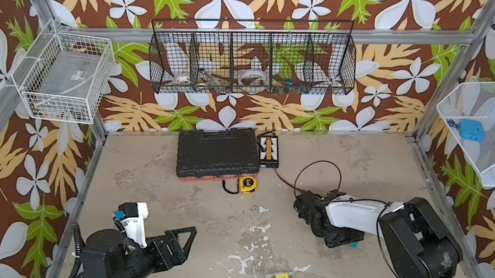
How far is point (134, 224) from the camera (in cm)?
64.5
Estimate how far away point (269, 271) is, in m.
0.90
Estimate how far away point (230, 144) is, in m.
1.15
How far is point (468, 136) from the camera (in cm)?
86.6
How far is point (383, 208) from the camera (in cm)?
59.9
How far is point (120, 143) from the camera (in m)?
1.21
